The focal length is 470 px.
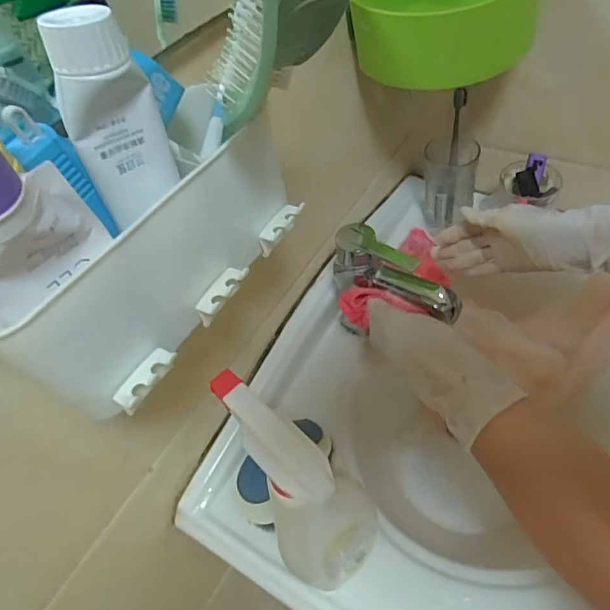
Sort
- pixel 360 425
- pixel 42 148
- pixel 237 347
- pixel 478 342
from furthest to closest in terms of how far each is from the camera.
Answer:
pixel 360 425 → pixel 478 342 → pixel 237 347 → pixel 42 148

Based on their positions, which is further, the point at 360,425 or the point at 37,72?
the point at 360,425

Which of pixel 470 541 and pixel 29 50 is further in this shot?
pixel 470 541

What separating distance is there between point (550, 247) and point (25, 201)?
0.441 m

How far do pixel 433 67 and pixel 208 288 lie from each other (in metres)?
0.331

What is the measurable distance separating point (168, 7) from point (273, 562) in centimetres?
49.2

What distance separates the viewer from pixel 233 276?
1.075 ft

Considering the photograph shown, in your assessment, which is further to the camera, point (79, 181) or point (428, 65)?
point (428, 65)

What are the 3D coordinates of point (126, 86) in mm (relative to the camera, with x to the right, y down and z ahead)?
(-89, -110, 234)

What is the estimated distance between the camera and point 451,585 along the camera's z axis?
0.435m

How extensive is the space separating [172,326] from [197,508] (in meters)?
0.281

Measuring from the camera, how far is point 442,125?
73.0 cm

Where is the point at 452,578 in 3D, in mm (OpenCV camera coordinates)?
(137, 252, 438)

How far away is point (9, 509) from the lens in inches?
13.91

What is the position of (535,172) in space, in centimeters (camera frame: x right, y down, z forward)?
(31.1, -17.9, 59.7)

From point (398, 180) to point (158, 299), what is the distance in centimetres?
54.7

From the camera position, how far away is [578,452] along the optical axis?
333 millimetres

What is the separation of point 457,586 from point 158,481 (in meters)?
0.301

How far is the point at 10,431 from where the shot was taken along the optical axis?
33.0cm

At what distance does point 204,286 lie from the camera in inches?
12.88

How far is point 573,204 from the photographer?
64.3 cm

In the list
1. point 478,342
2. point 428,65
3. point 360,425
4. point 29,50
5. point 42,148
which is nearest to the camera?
point 42,148

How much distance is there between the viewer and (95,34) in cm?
20.5
